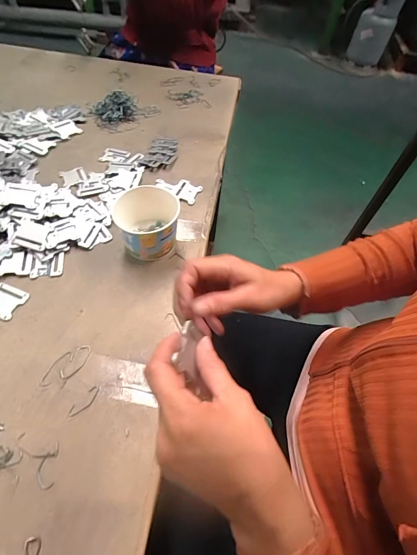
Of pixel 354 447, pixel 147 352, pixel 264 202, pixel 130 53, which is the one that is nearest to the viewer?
pixel 354 447

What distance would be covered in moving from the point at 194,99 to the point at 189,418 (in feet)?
2.627

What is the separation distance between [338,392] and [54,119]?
2.360 feet

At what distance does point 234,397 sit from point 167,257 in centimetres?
30.4

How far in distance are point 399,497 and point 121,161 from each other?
62.1 centimetres

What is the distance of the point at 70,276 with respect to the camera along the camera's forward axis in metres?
0.449

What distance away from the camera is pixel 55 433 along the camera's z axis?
1.109 feet

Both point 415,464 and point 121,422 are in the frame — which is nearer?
point 415,464

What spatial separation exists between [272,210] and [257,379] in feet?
5.487

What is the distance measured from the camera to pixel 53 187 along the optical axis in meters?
0.510

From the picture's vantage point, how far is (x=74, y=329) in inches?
15.93

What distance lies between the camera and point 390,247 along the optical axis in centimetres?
35.7

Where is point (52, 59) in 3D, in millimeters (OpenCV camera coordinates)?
(-407, -570, 790)

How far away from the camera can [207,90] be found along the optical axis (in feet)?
2.652

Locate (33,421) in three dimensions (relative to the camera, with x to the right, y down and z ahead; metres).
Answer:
(-0.193, 0.159, 0.343)

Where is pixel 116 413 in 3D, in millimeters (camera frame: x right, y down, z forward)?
(-104, 155, 353)

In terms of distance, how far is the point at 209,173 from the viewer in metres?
0.603

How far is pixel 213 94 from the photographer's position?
2.643 ft

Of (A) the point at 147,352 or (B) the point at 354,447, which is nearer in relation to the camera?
(B) the point at 354,447

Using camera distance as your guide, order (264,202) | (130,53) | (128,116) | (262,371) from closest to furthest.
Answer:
1. (262,371)
2. (128,116)
3. (130,53)
4. (264,202)

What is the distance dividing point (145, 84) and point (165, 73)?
0.093 m

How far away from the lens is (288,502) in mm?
178

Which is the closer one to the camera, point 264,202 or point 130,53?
point 130,53
